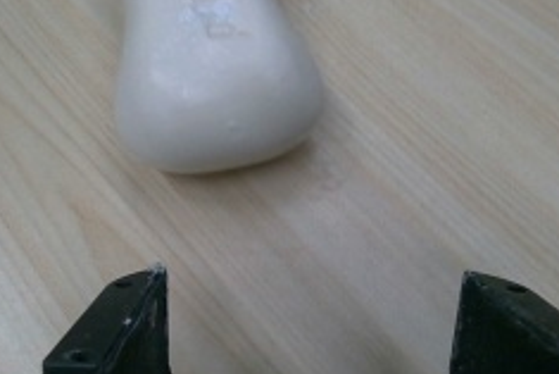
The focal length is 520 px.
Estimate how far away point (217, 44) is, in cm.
11.7
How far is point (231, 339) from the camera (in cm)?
12.8
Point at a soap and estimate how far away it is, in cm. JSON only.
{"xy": [217, 72], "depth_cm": 11.6}
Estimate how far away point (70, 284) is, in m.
0.13
